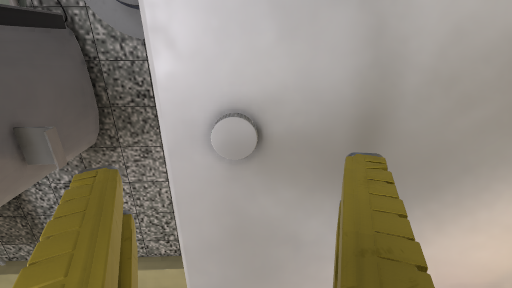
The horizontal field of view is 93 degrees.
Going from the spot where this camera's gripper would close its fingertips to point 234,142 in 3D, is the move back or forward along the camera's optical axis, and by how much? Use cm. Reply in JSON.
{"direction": "forward", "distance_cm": 11.7}

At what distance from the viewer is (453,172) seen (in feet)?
0.997

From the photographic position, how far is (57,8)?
3.150 ft

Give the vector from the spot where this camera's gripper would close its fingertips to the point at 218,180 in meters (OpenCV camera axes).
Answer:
(-0.034, 0.017, 0.154)

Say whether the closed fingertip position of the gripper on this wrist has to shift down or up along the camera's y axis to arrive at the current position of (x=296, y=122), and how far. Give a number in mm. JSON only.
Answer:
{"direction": "up", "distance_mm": 52}

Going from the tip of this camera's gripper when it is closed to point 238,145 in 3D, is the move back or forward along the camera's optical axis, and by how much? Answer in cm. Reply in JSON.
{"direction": "forward", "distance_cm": 11.9}

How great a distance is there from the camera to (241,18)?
0.752 feet

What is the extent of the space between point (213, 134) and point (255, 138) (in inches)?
1.76

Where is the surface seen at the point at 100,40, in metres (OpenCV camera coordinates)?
(-0.647, -0.431, 1.010)

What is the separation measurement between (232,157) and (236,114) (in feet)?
0.157

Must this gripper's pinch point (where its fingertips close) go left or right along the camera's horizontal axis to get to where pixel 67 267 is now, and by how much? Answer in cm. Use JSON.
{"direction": "left", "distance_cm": 4.3}

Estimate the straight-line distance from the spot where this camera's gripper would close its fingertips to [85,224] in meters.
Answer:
0.075

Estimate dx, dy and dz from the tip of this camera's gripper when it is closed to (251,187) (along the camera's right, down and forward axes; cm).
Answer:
(0.6, 2.7, 15.9)

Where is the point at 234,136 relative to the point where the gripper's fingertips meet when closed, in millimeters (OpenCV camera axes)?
(-11, -36, 115)

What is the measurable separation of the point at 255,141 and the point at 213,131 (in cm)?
4.6

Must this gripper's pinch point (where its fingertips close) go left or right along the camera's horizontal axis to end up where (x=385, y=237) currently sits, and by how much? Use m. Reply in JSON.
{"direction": "right", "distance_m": 0.053}

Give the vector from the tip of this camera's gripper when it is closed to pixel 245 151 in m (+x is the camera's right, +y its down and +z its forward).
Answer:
(0.000, -0.019, 0.122)

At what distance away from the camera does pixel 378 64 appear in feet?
0.819

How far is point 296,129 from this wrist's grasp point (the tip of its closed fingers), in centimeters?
15.0

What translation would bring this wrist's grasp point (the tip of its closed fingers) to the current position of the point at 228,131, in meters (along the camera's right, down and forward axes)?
(-0.017, -0.041, 0.112)
